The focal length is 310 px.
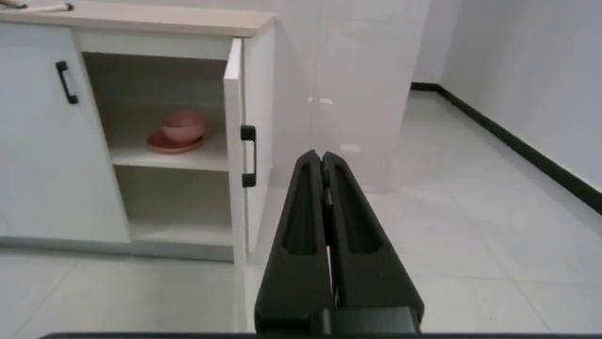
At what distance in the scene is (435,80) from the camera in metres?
2.969

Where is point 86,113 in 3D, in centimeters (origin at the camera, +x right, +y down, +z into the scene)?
(-54.7, -15.1, 77.2)

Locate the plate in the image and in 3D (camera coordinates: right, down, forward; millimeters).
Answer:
(169, 143), at (-399, -88, 931)

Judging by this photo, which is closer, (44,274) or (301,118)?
(44,274)

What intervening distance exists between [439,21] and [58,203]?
299.2cm

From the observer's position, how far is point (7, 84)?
0.743 meters

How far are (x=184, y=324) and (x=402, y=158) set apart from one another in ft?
4.370

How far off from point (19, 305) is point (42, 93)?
2.131ft

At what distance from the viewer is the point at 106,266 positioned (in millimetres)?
1040

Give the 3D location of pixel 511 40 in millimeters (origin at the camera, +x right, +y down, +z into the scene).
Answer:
(1424, -894, 2053)

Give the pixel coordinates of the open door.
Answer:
(246,140)

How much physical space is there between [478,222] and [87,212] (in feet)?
4.860

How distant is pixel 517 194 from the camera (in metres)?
1.499

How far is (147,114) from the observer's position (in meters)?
1.110

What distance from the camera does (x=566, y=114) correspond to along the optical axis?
5.464 feet

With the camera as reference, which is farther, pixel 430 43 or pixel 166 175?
pixel 430 43

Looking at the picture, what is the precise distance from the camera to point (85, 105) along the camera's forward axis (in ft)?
2.500

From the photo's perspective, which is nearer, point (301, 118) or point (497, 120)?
point (301, 118)

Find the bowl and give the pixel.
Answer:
(182, 126)

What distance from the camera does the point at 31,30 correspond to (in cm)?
67.9
